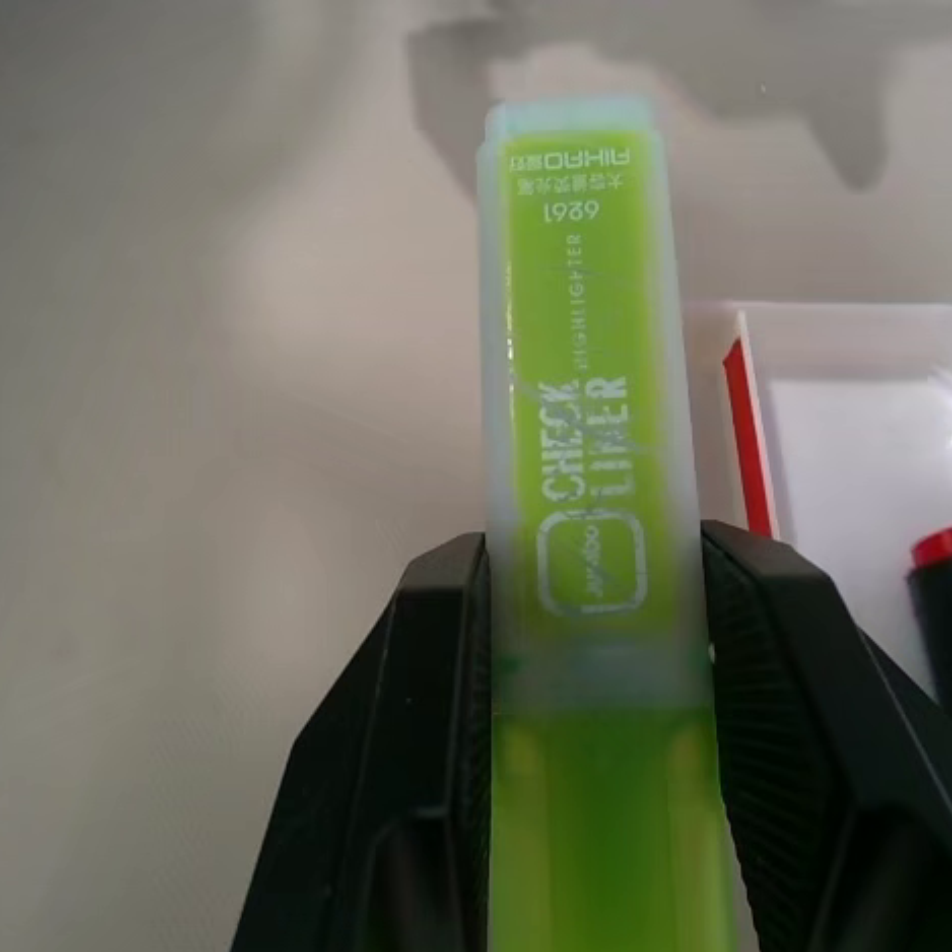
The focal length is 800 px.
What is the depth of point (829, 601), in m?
0.072
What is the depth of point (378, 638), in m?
0.071
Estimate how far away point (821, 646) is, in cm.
6.7
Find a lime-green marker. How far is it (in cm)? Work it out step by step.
Pixel: (612, 881)
Edges: (488, 539), (697, 536)
Size in pixels = √((697 − 488)² + (539 − 536)²) = 209 px
True size ≈ 2.3 cm
Depth = focal length × true size / size in pixels = 800 × 2.3 / 209 = 8.8 cm
